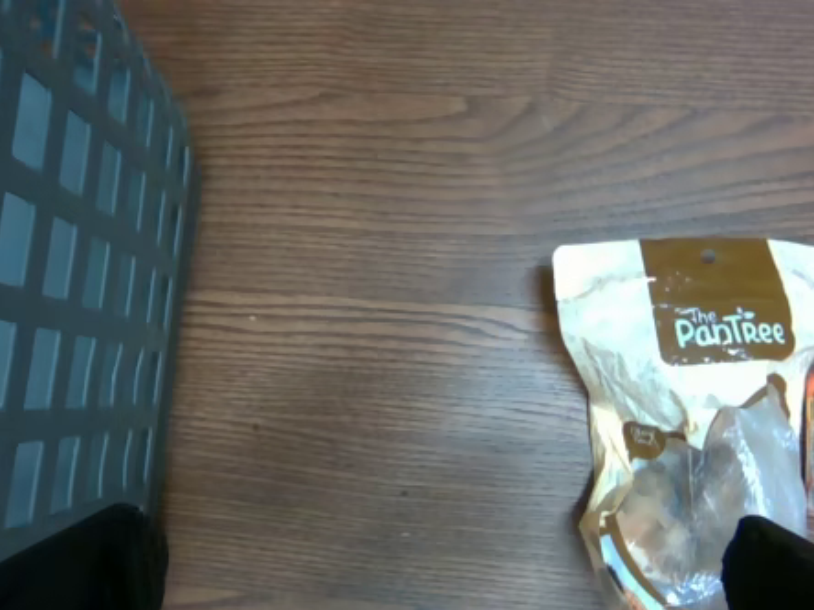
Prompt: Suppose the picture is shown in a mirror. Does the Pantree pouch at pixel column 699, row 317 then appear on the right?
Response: no

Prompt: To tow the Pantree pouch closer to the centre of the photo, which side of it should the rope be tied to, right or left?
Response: left

